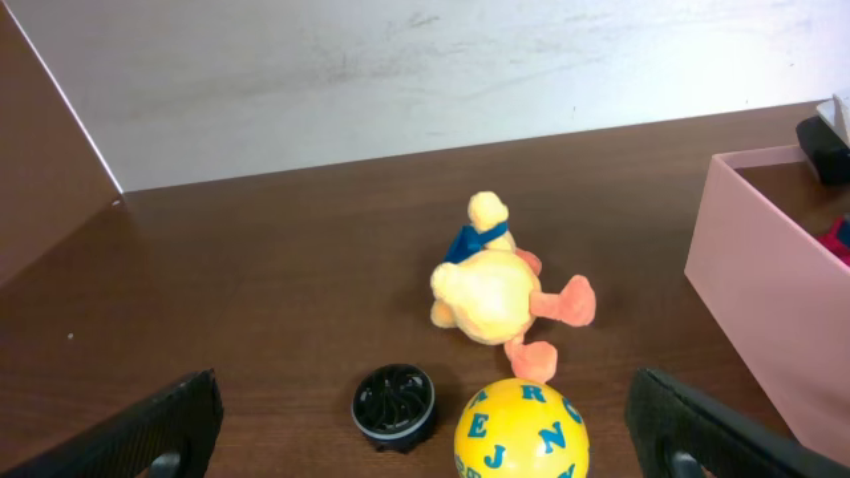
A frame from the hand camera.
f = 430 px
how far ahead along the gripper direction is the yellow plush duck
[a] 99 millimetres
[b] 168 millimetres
b
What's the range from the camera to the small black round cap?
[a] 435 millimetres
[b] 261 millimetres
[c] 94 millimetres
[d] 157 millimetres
b
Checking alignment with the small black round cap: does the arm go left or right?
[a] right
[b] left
b
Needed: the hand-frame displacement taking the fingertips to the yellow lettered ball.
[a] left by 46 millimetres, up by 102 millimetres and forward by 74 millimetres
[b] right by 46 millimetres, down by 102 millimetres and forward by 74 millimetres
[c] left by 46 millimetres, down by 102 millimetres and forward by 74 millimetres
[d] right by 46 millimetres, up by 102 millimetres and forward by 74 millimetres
b
